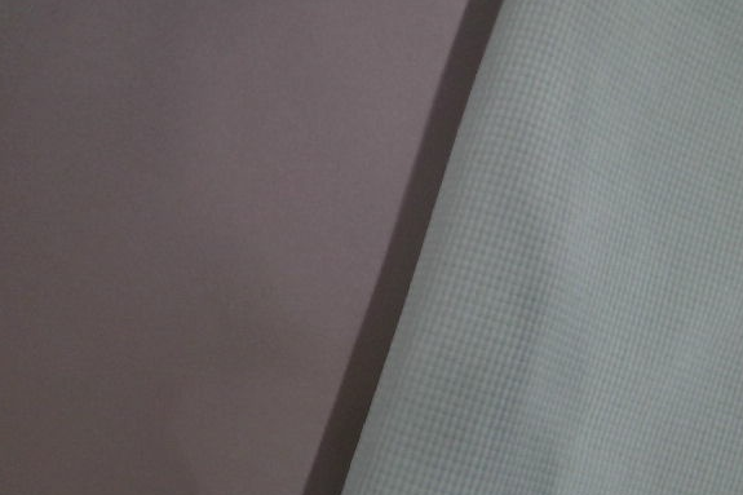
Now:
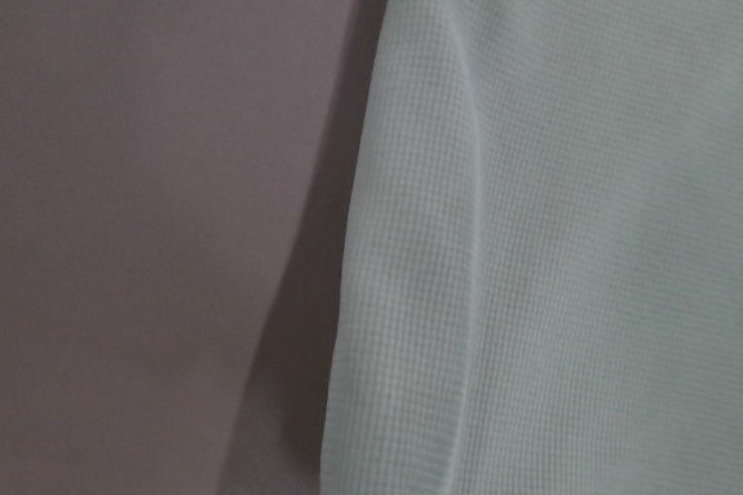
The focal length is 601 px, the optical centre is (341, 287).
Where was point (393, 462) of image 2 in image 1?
out of view
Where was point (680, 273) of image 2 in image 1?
out of view
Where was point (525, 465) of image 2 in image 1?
out of view
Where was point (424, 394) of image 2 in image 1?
out of view
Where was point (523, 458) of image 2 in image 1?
out of view
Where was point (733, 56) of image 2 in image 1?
out of view
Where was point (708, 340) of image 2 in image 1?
out of view
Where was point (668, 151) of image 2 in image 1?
out of view
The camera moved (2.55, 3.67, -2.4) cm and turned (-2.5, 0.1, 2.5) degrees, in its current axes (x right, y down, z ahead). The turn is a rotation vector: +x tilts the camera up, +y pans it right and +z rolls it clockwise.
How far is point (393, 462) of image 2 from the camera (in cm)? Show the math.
Same point in image 1: out of view, so can't triangulate
Estimated depth ≈ 15.4 cm
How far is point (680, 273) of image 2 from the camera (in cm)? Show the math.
Same point in image 1: out of view, so can't triangulate
Estimated depth ≈ 22.5 cm
